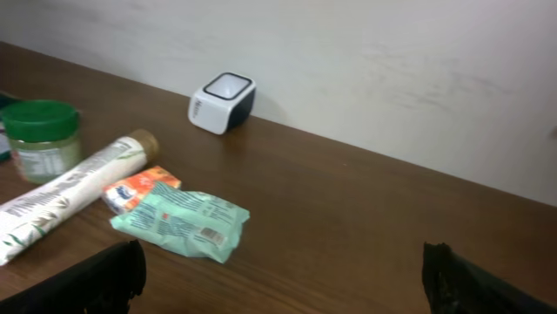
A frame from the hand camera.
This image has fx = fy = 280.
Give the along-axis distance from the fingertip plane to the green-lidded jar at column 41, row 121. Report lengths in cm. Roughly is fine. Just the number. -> 22
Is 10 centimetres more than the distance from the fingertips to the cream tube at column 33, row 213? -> Nope.
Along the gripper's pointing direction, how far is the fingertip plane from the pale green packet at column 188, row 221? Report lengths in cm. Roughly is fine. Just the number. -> 16
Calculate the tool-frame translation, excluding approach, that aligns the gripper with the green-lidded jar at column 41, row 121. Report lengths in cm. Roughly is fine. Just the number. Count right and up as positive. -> (-26, -2)
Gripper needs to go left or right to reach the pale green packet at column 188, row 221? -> left
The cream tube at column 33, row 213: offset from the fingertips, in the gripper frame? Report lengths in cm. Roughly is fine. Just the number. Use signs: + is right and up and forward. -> (-23, -9, 15)
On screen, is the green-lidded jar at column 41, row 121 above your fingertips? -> Yep.
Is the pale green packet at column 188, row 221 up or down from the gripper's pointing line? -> down
